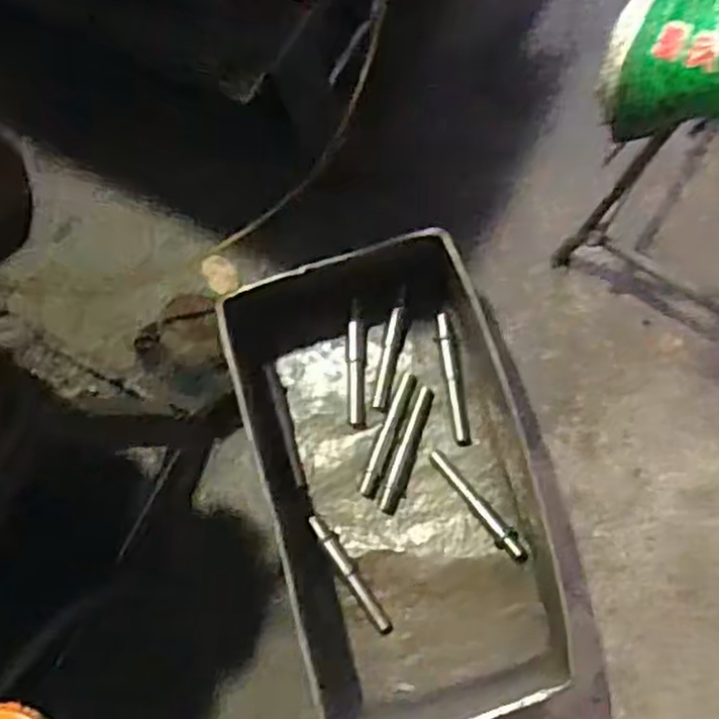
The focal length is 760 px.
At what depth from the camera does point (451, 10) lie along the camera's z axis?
4.148ft

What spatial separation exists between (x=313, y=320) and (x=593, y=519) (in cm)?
50.2

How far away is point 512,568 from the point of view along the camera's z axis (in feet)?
3.42

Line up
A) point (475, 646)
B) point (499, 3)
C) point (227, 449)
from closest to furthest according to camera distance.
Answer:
point (475, 646) < point (227, 449) < point (499, 3)

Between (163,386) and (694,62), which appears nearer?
(694,62)

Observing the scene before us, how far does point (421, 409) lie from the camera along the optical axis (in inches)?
43.49

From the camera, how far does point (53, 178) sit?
4.099 feet

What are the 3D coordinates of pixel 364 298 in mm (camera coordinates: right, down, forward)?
(7, -90, 1133)

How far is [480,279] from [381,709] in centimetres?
63.4

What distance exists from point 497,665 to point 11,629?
0.65 metres

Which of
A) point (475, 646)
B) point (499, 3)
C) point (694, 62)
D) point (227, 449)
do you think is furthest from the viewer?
point (499, 3)

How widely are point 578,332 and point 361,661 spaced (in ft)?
1.85

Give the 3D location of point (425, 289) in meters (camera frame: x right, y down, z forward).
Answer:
(0.098, -0.103, 1.119)

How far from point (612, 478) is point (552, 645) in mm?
253

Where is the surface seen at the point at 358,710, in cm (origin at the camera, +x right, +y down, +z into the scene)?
(-0.1, 48.0, 101.5)

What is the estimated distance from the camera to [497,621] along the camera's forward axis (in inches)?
40.51

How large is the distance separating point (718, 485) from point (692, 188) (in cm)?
44.0

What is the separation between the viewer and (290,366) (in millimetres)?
1135

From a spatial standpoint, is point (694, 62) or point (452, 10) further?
point (452, 10)

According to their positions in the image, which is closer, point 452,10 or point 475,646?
point 475,646

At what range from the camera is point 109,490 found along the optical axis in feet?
3.56

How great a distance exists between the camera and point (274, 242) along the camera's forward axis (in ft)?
3.76

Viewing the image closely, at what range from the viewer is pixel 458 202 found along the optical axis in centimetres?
117.6
